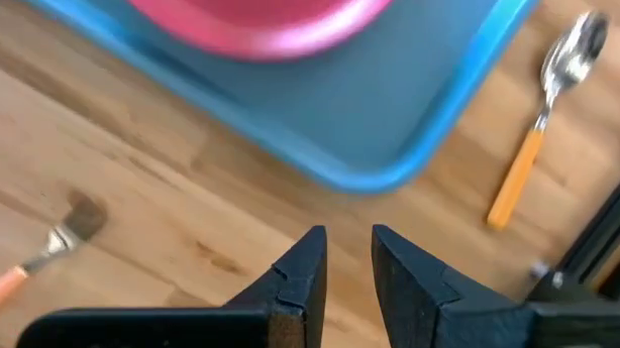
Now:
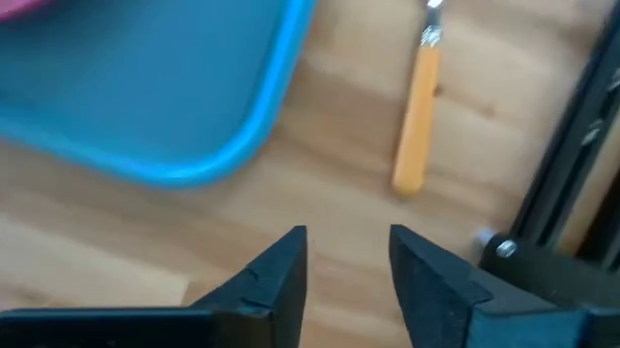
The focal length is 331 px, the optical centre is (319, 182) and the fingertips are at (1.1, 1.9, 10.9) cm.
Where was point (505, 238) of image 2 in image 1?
[555, 273]
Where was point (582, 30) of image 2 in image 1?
out of view
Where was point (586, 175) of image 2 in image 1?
out of view
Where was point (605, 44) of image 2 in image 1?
out of view
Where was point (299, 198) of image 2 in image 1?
[420, 217]
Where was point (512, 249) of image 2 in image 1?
[560, 282]
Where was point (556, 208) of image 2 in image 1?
[595, 259]
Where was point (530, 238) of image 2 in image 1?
[573, 276]
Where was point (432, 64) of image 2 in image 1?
[537, 141]
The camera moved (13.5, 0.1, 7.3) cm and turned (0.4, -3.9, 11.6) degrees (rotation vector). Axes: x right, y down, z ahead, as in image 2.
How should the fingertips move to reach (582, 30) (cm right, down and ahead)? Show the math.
Same point in image 1: out of view, so can't triangulate
Depth by eye ≈ 21.9 cm
Right of the camera ≈ 17.6 cm
Down from the camera ≈ -10.2 cm
Offset = (right, down, depth) - fingertips = (17.6, -10.2, 21.9) - (1.1, 1.9, 10.9) = (16.5, -12.1, 11.0) cm
Would the fingertips close on that exact spot? no
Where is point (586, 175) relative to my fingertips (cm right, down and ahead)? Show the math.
Same point in image 1: out of view, so can't triangulate
Depth by eye ≈ 21.8 cm
Right of the camera ≈ 17.8 cm
Down from the camera ≈ -0.5 cm
Offset = (right, down, depth) - fingertips = (17.8, -0.5, 21.8) - (1.1, 1.9, 10.9) = (16.7, -2.4, 10.9) cm
Would the fingertips close on that exact spot? no
